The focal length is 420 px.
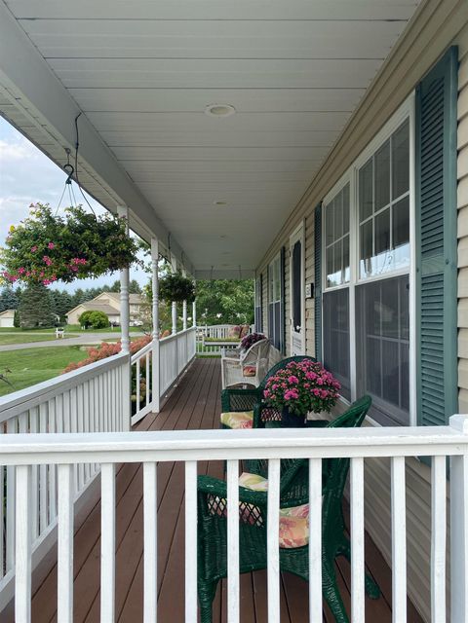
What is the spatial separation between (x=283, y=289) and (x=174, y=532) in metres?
4.13

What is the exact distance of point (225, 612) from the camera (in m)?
1.84

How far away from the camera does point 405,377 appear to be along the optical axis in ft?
6.65

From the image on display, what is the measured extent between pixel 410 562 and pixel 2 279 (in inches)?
98.9

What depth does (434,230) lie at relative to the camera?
1695mm

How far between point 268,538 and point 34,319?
4198 mm

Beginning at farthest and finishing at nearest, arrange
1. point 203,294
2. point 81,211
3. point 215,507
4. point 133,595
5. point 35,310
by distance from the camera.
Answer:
point 203,294, point 35,310, point 81,211, point 133,595, point 215,507

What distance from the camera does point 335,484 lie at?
5.52 ft

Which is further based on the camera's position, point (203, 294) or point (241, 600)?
point (203, 294)

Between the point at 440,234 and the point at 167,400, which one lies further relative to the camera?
the point at 167,400

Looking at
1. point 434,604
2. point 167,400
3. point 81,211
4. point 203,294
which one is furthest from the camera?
point 203,294

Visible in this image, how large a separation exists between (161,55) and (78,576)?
8.47 ft

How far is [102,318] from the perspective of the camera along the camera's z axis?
8375 mm

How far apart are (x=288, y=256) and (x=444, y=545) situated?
4887 mm

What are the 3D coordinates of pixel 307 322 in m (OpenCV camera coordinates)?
(0.76, 0.12, 4.35)

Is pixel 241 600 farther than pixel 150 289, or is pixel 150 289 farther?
pixel 150 289

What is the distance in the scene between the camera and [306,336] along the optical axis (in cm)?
441

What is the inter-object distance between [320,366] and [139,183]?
2.46 meters

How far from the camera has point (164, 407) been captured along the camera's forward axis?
569 cm

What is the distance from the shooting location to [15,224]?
7.72 feet

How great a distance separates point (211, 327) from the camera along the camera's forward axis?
1658cm

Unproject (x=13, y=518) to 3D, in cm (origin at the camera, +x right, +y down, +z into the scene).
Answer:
(-101, 95, 193)

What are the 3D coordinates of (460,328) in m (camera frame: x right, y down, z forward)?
(0.83, 0.06, 1.54)
